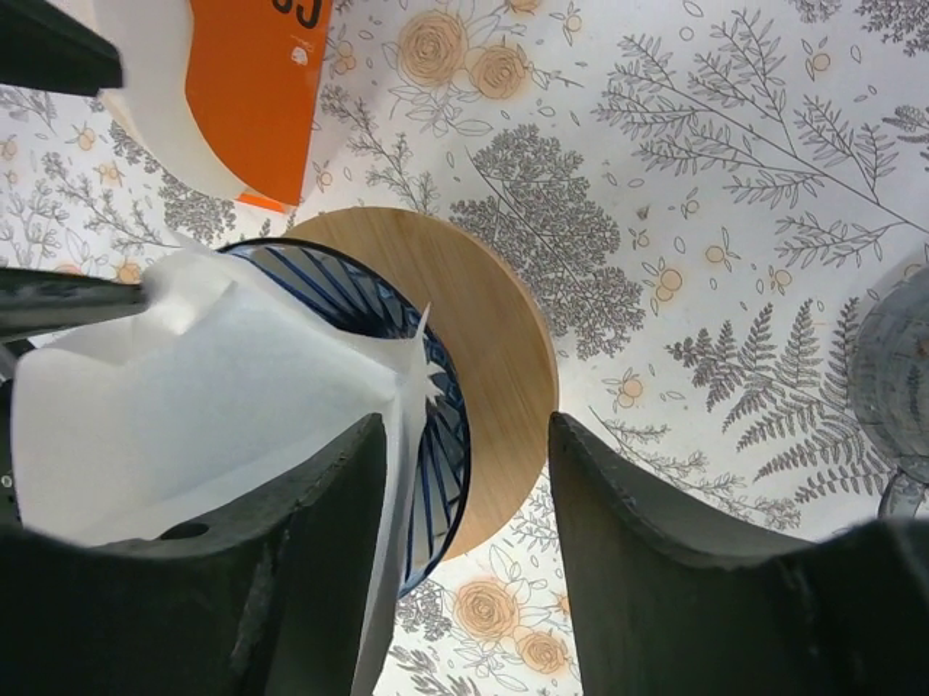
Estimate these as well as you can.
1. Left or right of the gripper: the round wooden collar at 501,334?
Right.
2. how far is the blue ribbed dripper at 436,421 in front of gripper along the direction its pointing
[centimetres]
0.8 centimetres.
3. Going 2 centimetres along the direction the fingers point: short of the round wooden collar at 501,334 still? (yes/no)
Yes.
